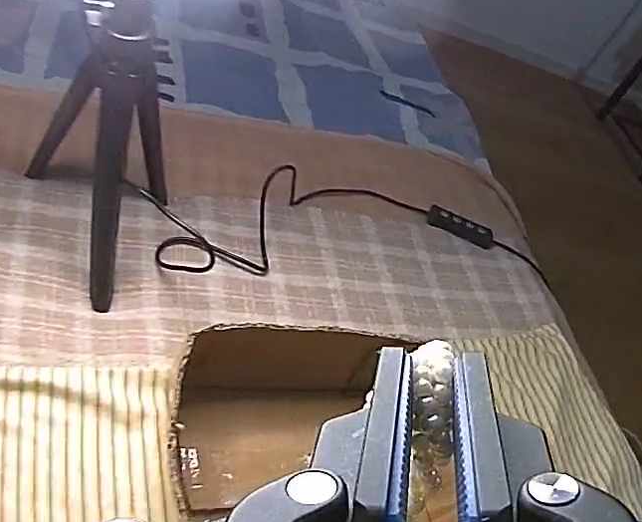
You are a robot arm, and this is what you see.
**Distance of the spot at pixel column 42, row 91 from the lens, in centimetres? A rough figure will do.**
About 48 centimetres.

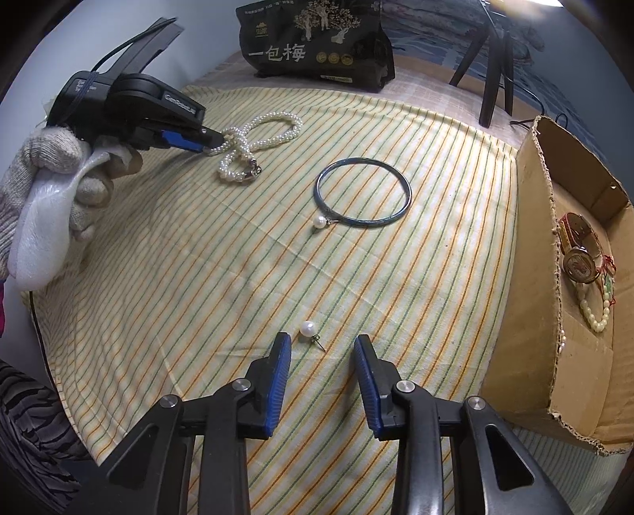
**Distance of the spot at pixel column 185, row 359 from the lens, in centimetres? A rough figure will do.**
About 13 centimetres.

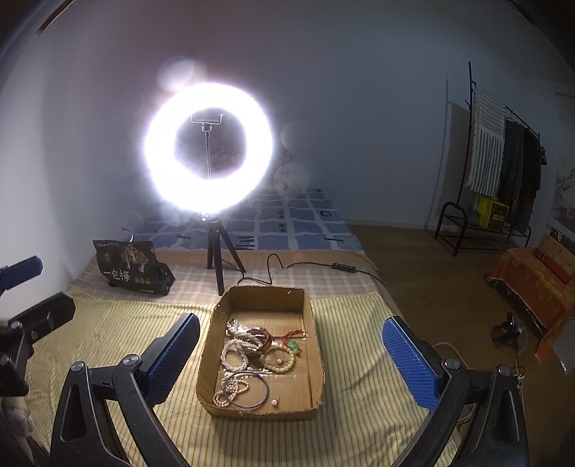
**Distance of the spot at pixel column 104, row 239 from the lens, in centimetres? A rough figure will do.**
About 65 centimetres.

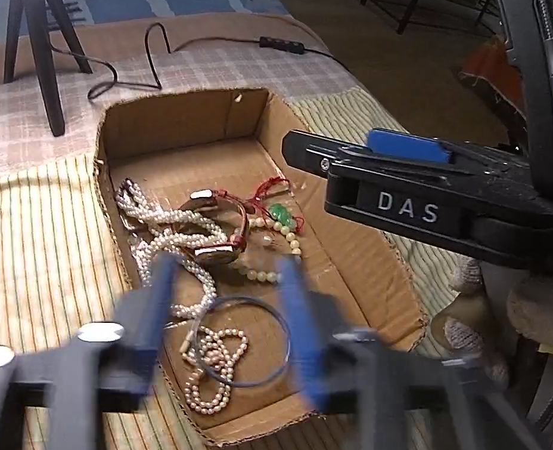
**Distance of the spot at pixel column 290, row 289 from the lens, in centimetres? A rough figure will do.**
About 11 centimetres.

